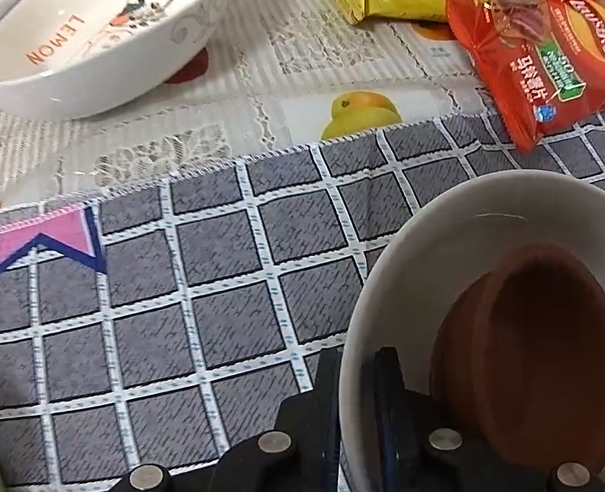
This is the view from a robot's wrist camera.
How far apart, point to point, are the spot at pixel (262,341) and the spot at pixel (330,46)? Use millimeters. About 211 millimeters apart.
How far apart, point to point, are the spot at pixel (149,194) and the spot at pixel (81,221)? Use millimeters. About 41 millimeters apart.
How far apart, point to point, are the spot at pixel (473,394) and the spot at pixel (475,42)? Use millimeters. About 238 millimeters apart.
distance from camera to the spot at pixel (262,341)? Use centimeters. Its depth is about 18.2 centimeters.
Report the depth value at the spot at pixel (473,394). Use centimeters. The spot at pixel (473,394) sits about 7.9 centimeters away.
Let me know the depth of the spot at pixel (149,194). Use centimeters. 21.0 centimeters.
